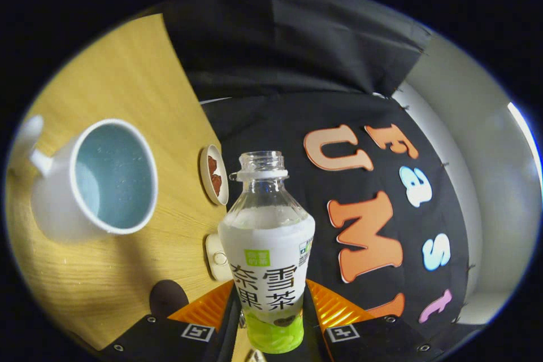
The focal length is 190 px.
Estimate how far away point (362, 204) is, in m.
0.599
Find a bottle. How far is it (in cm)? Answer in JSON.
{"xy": [266, 227], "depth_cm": 8.5}
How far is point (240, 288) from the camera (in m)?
0.105
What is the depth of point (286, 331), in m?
0.109
